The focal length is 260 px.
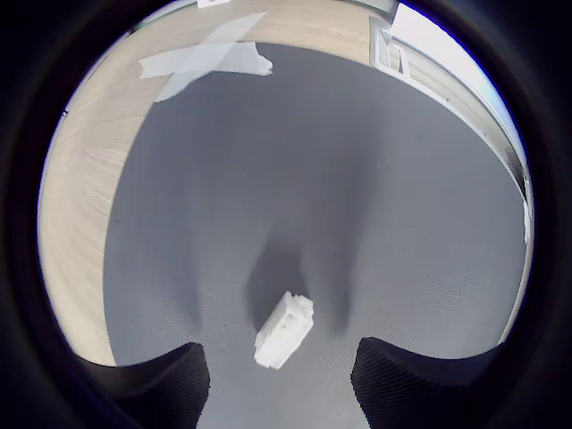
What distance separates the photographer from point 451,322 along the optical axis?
0.313 ft

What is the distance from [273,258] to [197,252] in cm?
3.1

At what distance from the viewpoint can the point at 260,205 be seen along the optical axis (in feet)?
0.326

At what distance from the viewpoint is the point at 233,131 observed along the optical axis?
4.03 inches

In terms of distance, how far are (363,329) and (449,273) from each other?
2.10 inches

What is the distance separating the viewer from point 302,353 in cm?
9.4

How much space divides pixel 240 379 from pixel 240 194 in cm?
8.6

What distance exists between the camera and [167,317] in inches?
3.71

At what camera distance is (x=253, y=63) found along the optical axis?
0.349ft

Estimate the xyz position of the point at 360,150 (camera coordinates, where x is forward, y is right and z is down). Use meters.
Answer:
(0.102, 0.031, -0.031)

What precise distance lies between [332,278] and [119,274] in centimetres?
10.5

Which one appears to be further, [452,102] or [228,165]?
[452,102]

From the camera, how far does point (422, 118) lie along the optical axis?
0.345 ft

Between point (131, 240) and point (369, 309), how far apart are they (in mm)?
113

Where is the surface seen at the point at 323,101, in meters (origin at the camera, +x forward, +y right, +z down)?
(0.104, 0.016, -0.056)

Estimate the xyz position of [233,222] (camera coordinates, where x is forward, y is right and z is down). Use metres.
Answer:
(0.099, -0.021, 0.000)

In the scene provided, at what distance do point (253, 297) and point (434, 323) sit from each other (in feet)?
0.305

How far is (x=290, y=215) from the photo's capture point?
99 mm

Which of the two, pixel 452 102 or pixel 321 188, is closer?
pixel 321 188

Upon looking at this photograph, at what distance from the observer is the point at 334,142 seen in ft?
0.336

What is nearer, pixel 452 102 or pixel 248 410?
pixel 248 410
